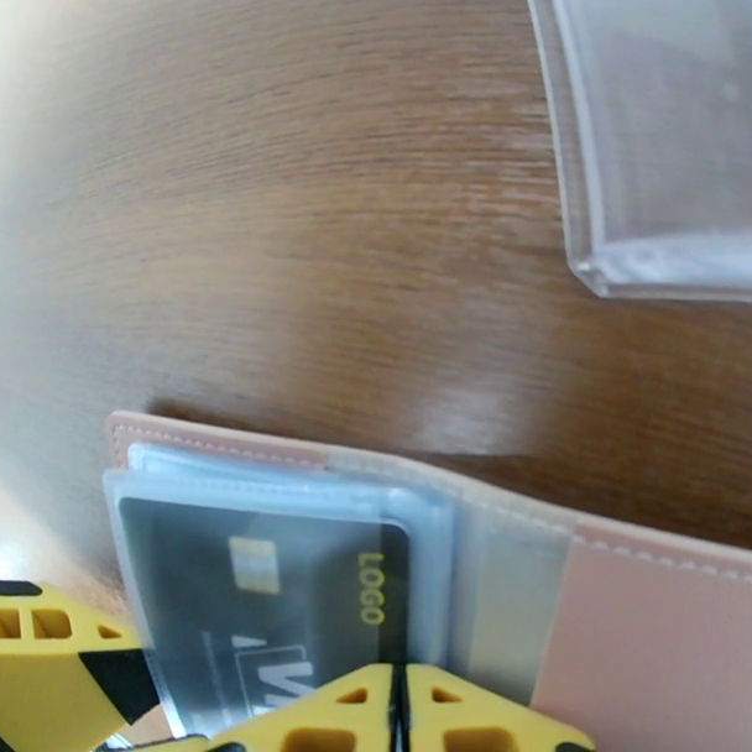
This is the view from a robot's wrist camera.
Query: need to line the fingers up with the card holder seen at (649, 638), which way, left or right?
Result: Right.
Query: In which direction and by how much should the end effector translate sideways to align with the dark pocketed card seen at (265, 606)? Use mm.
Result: 28 mm left.
